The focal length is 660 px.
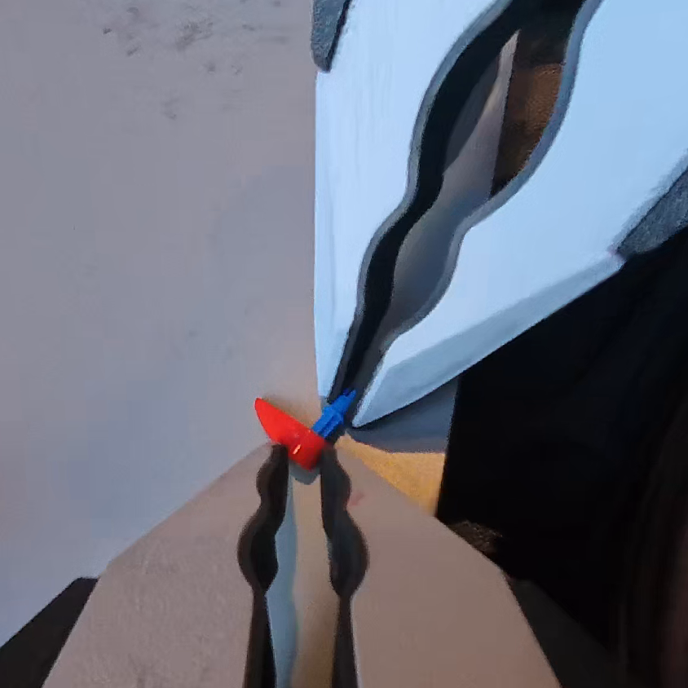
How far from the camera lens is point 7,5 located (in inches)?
9.11

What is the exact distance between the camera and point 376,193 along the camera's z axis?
131 mm

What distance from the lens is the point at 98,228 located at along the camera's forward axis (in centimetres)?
19.0

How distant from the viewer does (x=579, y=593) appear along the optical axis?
0.784ft

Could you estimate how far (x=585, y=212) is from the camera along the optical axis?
0.387ft

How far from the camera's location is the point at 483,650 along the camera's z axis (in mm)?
77

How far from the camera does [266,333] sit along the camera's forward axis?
0.558 feet

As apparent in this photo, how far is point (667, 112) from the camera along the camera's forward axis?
0.363 feet

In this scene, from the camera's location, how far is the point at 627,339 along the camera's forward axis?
0.255 metres
